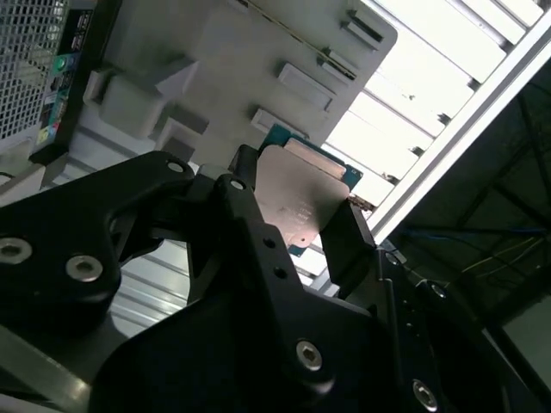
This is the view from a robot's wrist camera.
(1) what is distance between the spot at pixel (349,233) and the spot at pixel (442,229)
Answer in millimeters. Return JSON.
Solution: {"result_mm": 1309}
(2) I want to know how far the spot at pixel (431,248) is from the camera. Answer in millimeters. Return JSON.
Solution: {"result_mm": 1373}
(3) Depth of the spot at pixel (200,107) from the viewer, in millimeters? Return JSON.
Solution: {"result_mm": 325}
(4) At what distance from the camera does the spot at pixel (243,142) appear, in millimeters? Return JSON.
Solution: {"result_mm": 342}
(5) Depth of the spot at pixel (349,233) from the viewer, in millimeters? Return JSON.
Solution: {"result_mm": 136}
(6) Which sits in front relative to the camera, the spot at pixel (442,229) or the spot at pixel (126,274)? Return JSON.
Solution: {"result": "spot at pixel (126,274)"}
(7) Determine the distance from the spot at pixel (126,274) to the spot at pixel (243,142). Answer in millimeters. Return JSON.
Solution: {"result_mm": 236}
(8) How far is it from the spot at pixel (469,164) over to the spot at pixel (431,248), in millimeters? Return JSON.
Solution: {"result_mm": 367}
